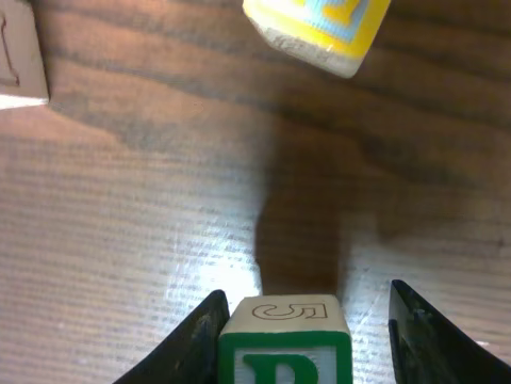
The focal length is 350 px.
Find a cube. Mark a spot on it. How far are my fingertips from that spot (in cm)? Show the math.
Where the fingertips would meet: at (299, 317), depth ≈ 9.5 cm
Cube: at (285, 335), depth ≈ 7.0 cm
Forward = object depth - fingertip depth = 7.0 - 9.5 = -2.5 cm
Right of the fingertips ≈ -0.3 cm
Down from the fingertips ≈ -0.5 cm
Total distance = √(forward² + right² + down²) = √((-2.5)² + (-0.3)² + (-0.5)²) = 2.6 cm
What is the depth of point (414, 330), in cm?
7.5
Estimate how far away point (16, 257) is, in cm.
12.5
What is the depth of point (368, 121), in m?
0.107
